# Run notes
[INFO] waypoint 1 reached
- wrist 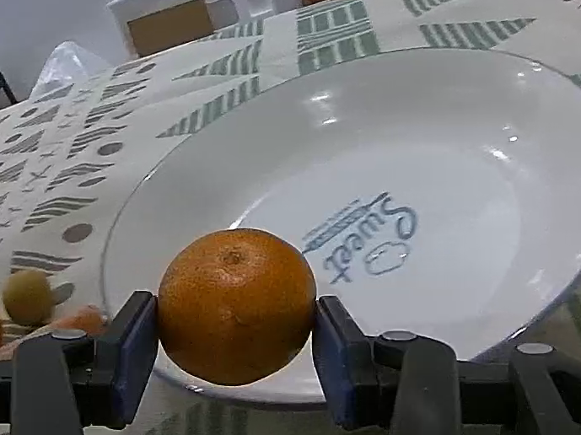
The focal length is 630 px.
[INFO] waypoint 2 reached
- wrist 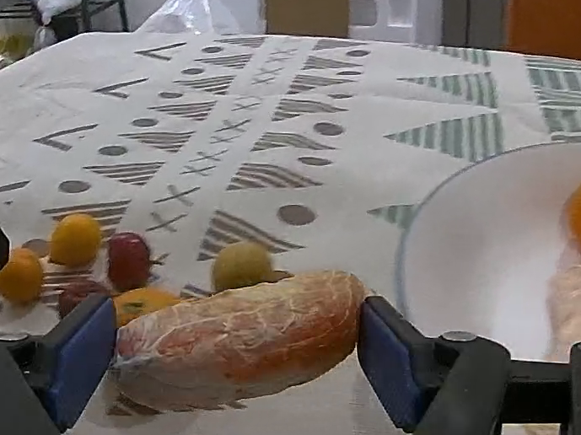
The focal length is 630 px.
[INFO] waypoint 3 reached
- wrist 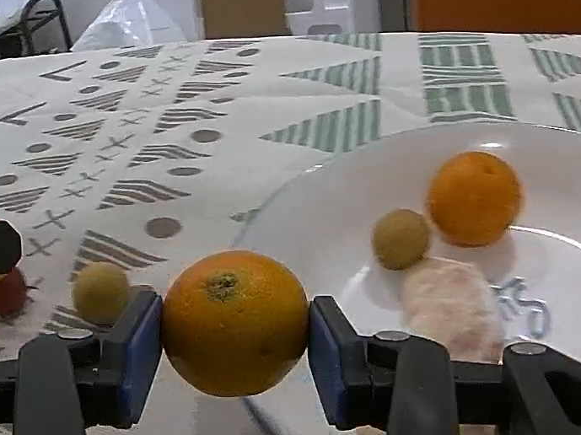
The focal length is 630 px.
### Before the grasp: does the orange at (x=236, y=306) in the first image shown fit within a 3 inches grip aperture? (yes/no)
Yes

